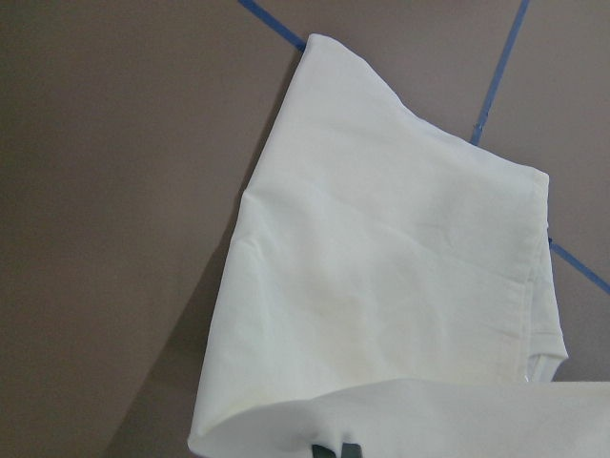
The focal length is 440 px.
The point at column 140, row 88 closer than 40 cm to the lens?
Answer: Yes
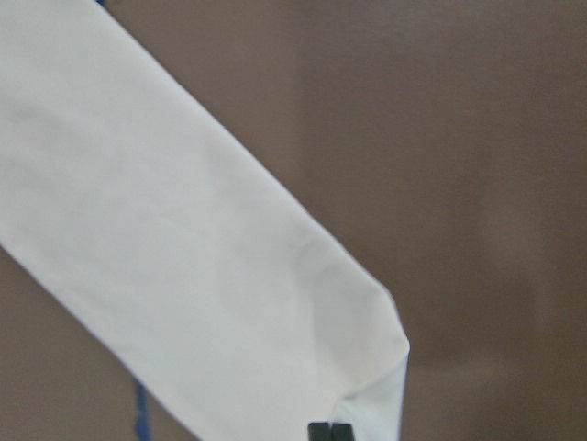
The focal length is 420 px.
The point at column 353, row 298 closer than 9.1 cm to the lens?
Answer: No
